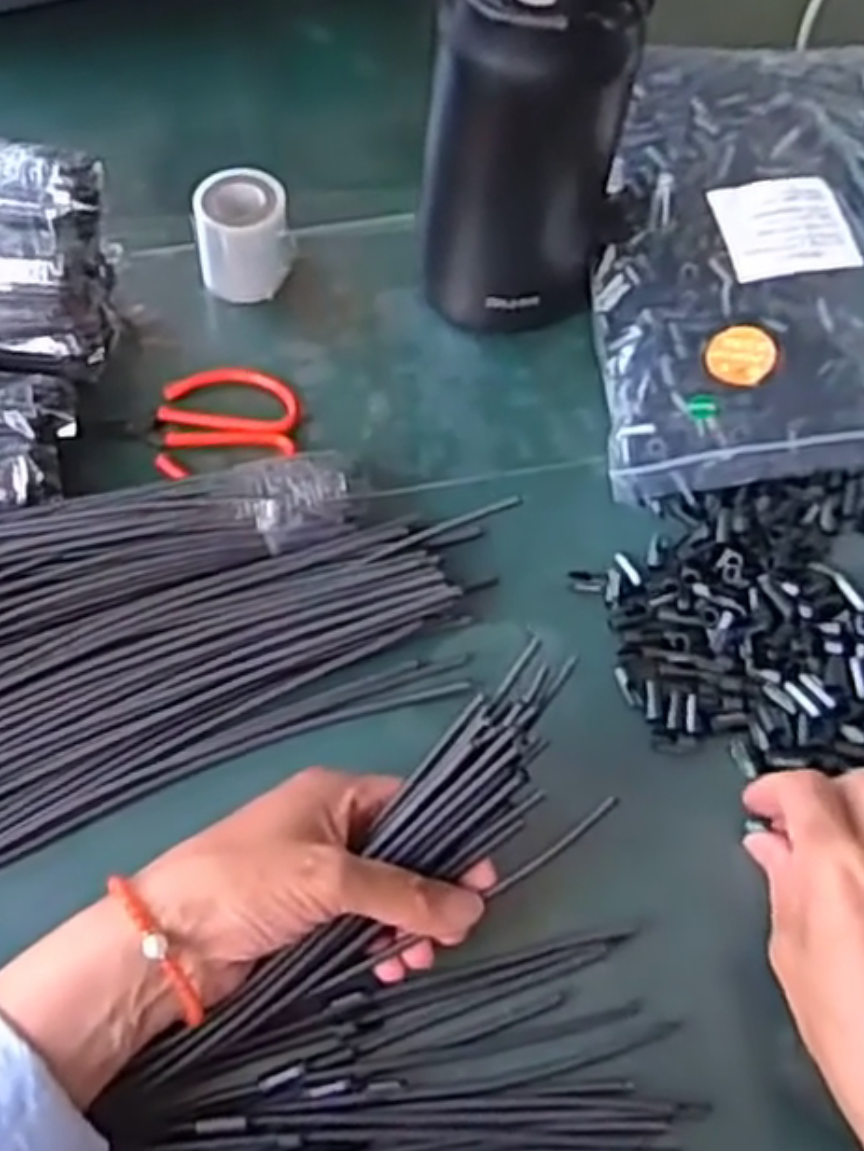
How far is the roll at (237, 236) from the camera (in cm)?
62.8
